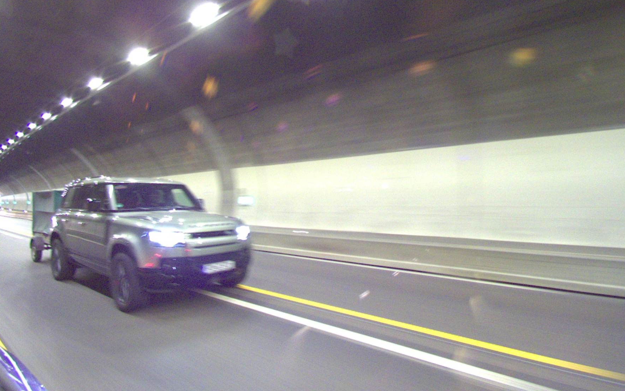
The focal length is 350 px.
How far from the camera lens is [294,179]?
16.3 m

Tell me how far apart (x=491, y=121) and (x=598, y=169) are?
9.43ft

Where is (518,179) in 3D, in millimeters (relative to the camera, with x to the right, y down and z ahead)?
(6108, -466, 10748)

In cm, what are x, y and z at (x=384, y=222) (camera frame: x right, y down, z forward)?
(267, 98, 1336)

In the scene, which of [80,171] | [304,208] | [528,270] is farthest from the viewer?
[80,171]

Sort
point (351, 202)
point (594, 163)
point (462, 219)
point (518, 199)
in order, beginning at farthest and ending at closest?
point (351, 202)
point (462, 219)
point (518, 199)
point (594, 163)

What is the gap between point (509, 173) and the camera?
10.9 m

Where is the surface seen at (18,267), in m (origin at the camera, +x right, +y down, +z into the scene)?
(-7.25, 1.73, 8.37)

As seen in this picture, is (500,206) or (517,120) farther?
(500,206)

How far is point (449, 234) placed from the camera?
1178 cm

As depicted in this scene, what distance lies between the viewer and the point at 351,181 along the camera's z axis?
14.4 metres

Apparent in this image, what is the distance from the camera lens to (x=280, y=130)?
15534 mm

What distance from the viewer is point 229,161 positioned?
18.8 metres

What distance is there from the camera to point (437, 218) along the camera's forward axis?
12171 millimetres

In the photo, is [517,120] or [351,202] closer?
[517,120]

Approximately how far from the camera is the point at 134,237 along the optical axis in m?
5.81

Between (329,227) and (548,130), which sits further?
(329,227)

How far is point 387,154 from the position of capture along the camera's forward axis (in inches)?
520

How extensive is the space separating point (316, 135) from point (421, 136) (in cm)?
433

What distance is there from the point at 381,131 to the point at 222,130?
27.5ft

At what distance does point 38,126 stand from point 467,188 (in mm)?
30973

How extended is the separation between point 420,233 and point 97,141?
2426cm

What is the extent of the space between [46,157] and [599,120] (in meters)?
43.0
